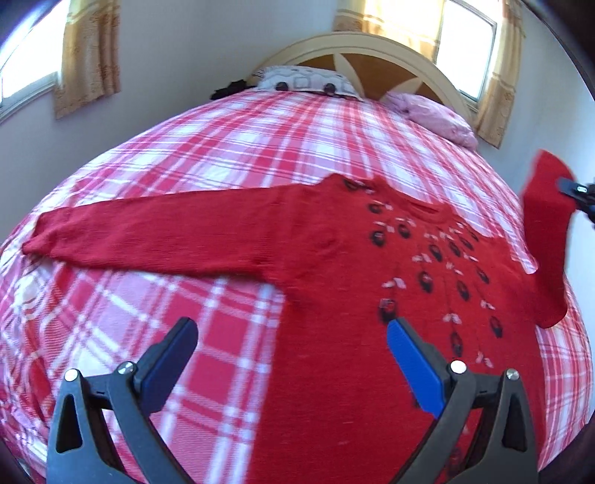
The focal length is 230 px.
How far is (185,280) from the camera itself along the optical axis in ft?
0.633

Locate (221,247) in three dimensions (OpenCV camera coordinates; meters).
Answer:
(-0.069, -0.007, 0.221)

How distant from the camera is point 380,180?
0.344 m

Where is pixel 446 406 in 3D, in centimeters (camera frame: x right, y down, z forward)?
(4.6, 4.5, 4.4)

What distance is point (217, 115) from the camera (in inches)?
21.74

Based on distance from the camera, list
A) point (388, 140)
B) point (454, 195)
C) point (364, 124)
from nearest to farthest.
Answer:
1. point (454, 195)
2. point (388, 140)
3. point (364, 124)

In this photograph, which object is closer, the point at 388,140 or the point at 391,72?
the point at 388,140

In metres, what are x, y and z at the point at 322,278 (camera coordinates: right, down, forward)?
(0.029, 0.023, 0.208)

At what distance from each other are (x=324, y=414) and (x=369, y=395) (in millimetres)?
37

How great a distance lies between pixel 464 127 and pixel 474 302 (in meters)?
1.437

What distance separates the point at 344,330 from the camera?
0.174 meters

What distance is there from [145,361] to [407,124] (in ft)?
4.062

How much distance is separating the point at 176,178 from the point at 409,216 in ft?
1.179

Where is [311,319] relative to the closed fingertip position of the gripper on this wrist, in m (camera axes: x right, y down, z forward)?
(0.016, 0.018, 0.046)

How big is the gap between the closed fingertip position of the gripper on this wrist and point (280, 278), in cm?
7.2

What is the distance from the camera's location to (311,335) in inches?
6.61

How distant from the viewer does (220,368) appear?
0.146m

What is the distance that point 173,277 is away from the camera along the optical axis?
0.632 feet

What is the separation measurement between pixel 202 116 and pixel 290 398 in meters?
0.704

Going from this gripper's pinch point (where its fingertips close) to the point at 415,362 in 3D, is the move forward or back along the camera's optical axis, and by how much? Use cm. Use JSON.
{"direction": "back", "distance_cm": 5.4}

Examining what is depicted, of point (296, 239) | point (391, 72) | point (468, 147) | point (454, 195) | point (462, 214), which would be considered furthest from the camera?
point (391, 72)

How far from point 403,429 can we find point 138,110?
1717 millimetres

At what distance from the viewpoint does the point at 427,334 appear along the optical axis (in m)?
0.176

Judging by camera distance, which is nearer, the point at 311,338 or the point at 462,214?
the point at 311,338

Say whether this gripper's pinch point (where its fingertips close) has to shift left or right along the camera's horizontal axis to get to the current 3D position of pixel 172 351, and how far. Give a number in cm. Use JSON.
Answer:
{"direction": "left", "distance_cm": 4.9}

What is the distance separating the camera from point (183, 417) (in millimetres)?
115

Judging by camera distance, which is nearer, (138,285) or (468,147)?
(138,285)
